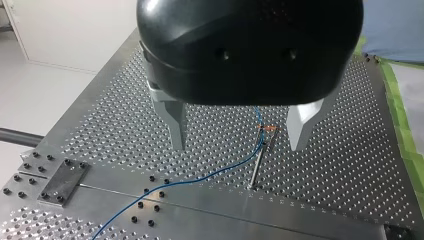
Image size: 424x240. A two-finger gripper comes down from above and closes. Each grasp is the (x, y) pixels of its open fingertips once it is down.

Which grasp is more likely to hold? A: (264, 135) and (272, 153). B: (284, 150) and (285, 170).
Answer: A

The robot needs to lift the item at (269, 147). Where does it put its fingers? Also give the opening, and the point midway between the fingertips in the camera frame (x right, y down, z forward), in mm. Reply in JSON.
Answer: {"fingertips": [[255, 144], [280, 141]], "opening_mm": 46, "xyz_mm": [91, 24, 523]}

